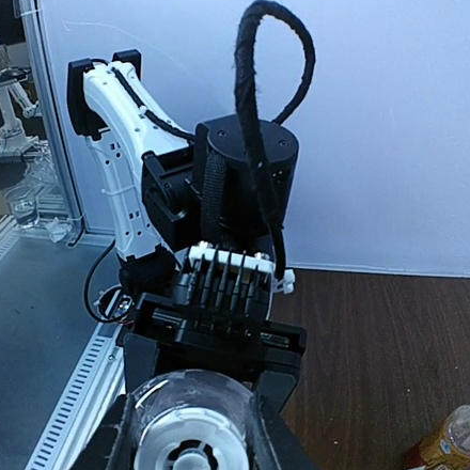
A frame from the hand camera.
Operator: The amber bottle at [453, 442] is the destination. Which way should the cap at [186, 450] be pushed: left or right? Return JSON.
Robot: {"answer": "right"}
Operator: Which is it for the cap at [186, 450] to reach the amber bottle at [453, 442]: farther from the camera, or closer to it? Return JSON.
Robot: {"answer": "farther"}
